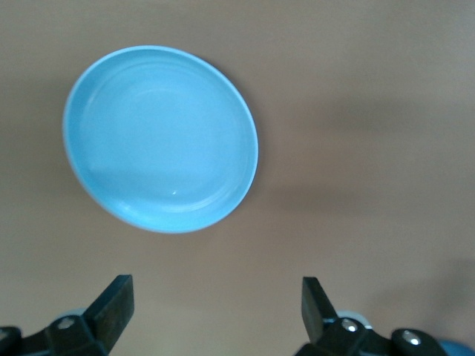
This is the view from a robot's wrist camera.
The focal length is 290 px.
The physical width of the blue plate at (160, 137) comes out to 20.2 cm.
